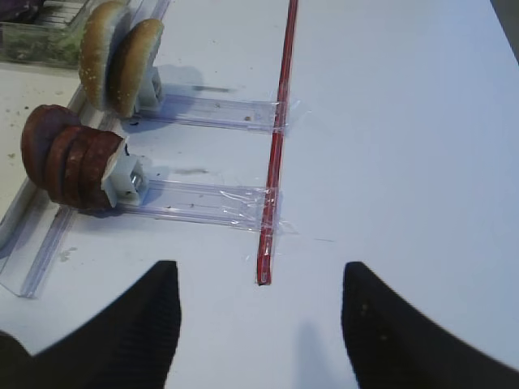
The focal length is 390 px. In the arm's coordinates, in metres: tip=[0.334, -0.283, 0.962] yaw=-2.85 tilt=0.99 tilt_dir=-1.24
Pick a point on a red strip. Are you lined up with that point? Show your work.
Red strip: pixel (265, 247)
Spot straight below the gripper: (271, 382)
Gap right in the picture ≈ -0.003 m
Gap up in the picture ≈ 0.097 m
Picture right, in the arm's axes = (cos(yaw), sin(yaw)) = (cos(-2.85), sin(-2.85)) = (-0.958, -0.287)
Picture up, in the arm's axes = (-sin(yaw), cos(yaw)) = (0.287, -0.958)
Move = gap right * picture right + gap up * picture up = -0.003 * (-0.958, -0.287) + 0.097 * (0.287, -0.958) = (0.031, -0.092) m
New position = tip + move = (0.334, -0.283) + (0.031, -0.092) = (0.365, -0.375) m
Distance to move = sqrt(0.031^2 + (-0.092)^2) = 0.097 m
Lined up (within 0.02 m)? 0.097 >= 0.02, so no
